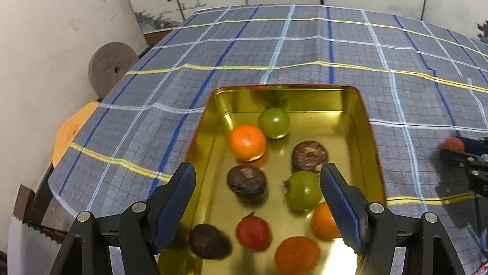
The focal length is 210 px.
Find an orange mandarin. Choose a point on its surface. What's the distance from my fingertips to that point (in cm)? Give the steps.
Where the fingertips would meet: pixel (256, 164), depth ~ 13.1 cm
Orange mandarin: pixel (247, 142), depth ~ 21.3 cm
Ahead = object depth - fingertip depth = 21.3 - 13.1 = 8.2 cm
Right of the fingertips ~ -0.9 cm
Down from the fingertips ~ -0.2 cm
Straight-line distance = sqrt(ahead**2 + right**2 + down**2) = sqrt(8.2**2 + (-0.9)**2 + (-0.2)**2) = 8.3 cm
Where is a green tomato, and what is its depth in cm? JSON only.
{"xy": [274, 122], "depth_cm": 22.8}
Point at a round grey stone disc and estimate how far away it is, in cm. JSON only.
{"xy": [112, 68], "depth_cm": 126.4}
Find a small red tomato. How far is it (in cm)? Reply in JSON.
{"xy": [253, 233], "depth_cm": 15.2}
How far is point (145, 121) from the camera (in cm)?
28.9
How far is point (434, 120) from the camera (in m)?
0.220
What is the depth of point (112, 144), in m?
0.278
